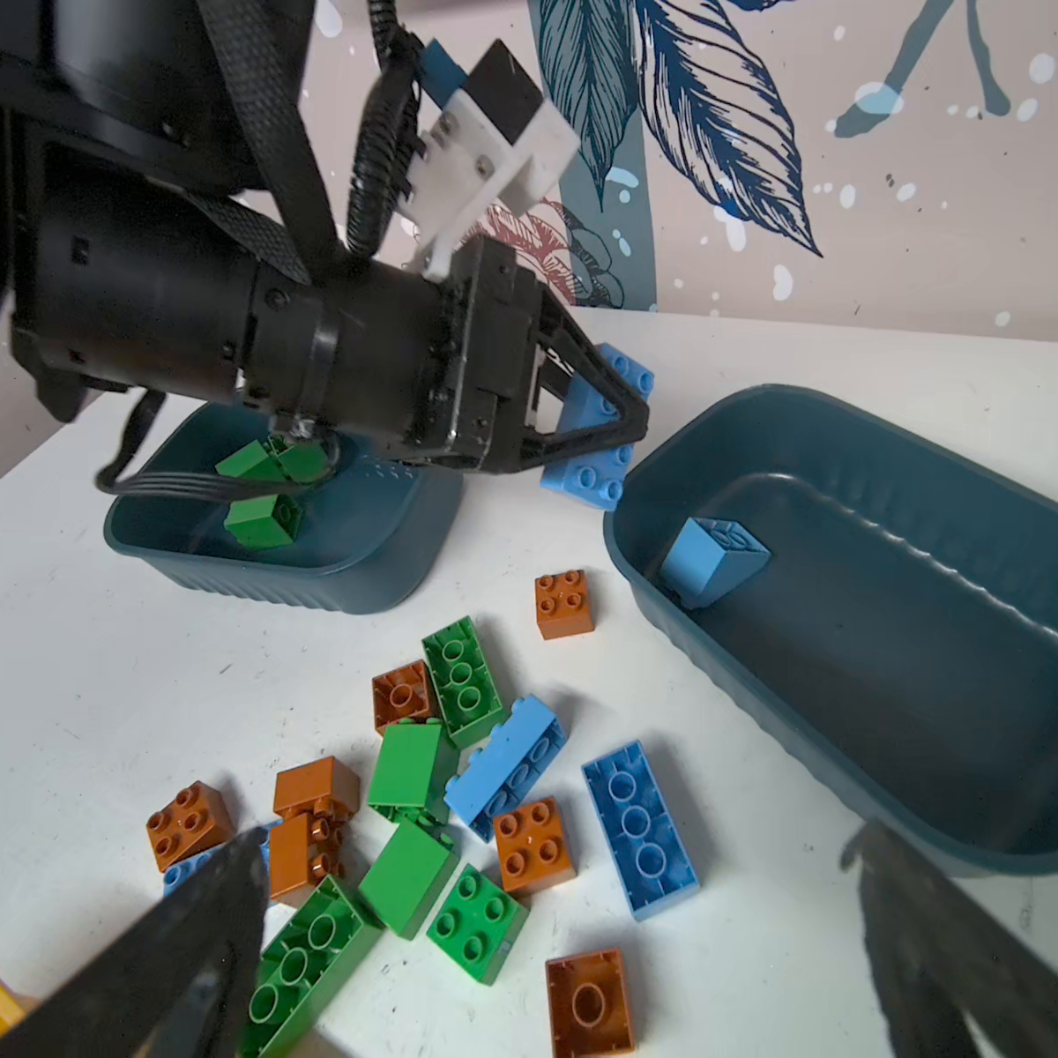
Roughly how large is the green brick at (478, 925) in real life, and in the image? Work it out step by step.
True size: about 3.5 cm
Opposite edges: (443, 904), (512, 946)
Size in the image = sqrt((512 - 443)^2 + (946 - 904)^2) = 81 px
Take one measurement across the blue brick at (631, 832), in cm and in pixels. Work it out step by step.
True size: about 3.1 cm
Opposite edges: (608, 843), (670, 816)
Size in the image = sqrt((670 - 608)^2 + (843 - 816)^2) = 68 px
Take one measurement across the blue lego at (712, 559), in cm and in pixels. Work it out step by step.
True size: about 4.4 cm
Opposite edges: (686, 522), (732, 588)
Size in the image = sqrt((732 - 686)^2 + (588 - 522)^2) = 80 px
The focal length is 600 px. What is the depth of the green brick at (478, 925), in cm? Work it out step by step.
Depth = focal length * true size / size in the image = 600 * 3.5 / 81 = 25.9 cm
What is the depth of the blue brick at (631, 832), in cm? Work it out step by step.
Depth = focal length * true size / size in the image = 600 * 3.1 / 68 = 27.4 cm
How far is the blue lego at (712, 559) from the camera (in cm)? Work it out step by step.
Depth = focal length * true size / size in the image = 600 * 4.4 / 80 = 33.0 cm
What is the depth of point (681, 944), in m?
0.260
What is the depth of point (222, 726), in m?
0.377
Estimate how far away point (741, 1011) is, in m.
0.242
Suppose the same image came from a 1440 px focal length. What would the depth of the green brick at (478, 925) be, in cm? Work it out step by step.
Depth = focal length * true size / size in the image = 1440 * 3.5 / 81 = 62.2 cm
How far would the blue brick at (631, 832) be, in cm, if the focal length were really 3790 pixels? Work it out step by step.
Depth = focal length * true size / size in the image = 3790 * 3.1 / 68 = 172.8 cm
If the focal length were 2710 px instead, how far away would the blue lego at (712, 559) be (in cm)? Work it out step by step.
Depth = focal length * true size / size in the image = 2710 * 4.4 / 80 = 149.1 cm
